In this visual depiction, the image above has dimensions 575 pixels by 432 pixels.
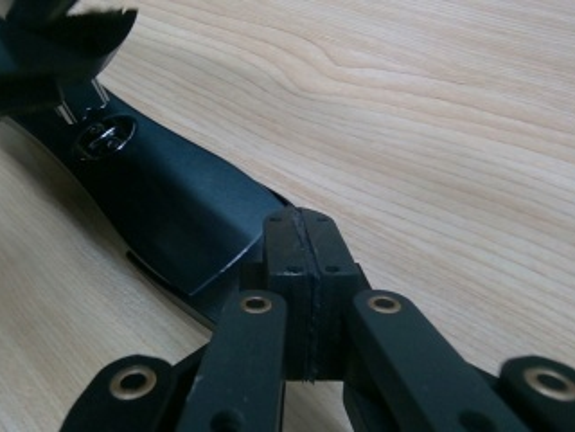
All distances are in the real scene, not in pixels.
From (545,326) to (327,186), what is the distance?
0.266 feet

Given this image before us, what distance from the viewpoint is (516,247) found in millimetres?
131

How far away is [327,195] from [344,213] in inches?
0.40

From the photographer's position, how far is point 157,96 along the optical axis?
0.644ft

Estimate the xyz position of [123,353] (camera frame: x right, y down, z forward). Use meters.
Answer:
(-0.052, 0.044, 0.120)

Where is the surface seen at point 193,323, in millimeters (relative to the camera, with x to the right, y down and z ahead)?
(-31, 35, 125)

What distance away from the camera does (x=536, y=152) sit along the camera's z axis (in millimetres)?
154

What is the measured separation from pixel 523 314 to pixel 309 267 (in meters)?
0.079

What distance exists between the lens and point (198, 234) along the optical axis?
0.414 feet

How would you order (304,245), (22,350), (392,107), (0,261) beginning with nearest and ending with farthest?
(304,245)
(22,350)
(0,261)
(392,107)

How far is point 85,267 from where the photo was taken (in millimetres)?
140

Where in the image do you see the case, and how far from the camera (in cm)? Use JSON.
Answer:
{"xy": [168, 197], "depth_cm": 13.7}

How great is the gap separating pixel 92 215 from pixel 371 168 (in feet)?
0.373

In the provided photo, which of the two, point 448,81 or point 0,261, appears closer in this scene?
point 0,261

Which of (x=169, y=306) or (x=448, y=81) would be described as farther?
(x=448, y=81)

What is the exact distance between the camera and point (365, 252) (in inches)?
5.29

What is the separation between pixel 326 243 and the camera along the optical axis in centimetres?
8.6

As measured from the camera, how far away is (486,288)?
124 mm
